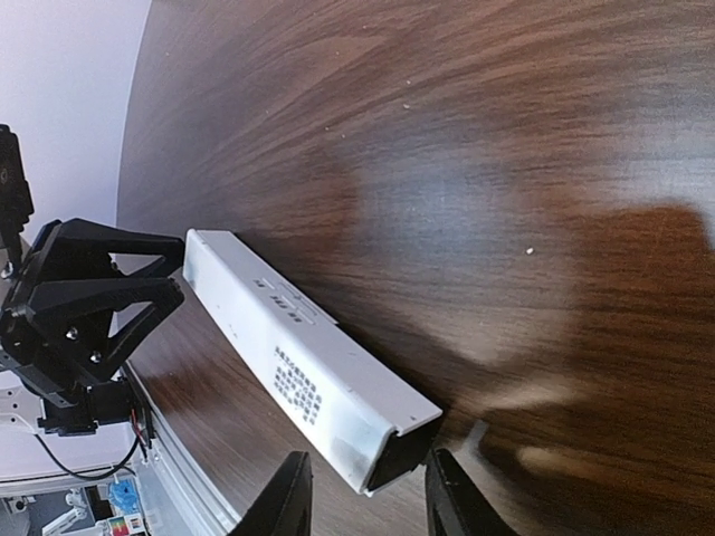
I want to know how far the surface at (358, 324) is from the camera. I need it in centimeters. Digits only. 13.0
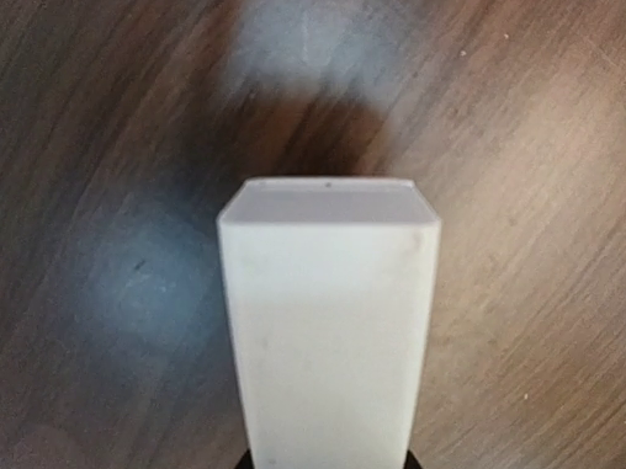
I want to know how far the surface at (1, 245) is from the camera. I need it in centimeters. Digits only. 8.9
